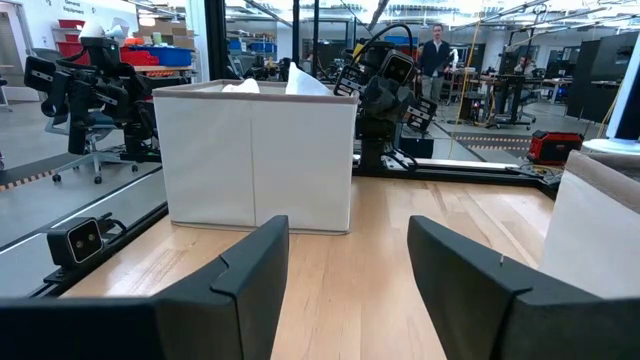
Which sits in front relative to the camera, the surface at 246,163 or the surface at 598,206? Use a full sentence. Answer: Comparing the surface at 246,163 and the surface at 598,206, the smaller distance from the camera belongs to the surface at 598,206.
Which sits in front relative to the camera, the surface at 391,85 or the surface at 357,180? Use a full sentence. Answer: Comparing the surface at 391,85 and the surface at 357,180, the smaller distance from the camera belongs to the surface at 391,85.
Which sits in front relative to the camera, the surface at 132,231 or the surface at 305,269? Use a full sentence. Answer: Comparing the surface at 132,231 and the surface at 305,269, the smaller distance from the camera belongs to the surface at 305,269.
